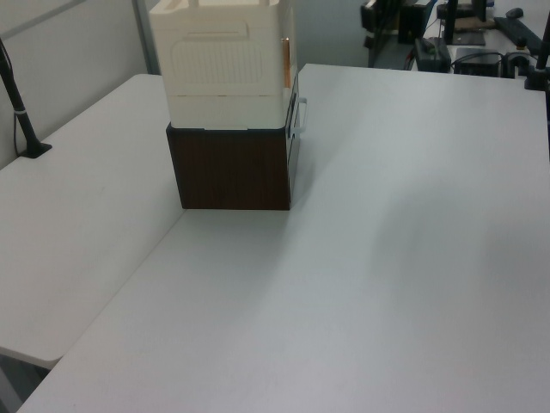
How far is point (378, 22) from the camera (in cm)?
105.2
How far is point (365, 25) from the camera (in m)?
1.055
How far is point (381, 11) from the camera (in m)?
1.035
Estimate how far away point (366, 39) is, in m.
1.087
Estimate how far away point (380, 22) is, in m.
1.049
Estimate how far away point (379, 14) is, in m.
1.039
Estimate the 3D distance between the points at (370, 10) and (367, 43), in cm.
9.4
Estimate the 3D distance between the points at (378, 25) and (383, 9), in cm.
3.5
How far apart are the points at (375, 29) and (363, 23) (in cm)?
3.2
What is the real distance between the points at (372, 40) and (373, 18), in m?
0.069
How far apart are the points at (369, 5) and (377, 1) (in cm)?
1.6
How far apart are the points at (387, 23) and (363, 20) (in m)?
0.078
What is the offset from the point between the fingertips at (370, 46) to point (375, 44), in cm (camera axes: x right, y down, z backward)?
0.9, -0.3, 0.3
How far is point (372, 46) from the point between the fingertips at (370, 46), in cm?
1.7
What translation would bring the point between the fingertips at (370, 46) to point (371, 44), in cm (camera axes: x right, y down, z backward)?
-0.1, 0.2, 1.7
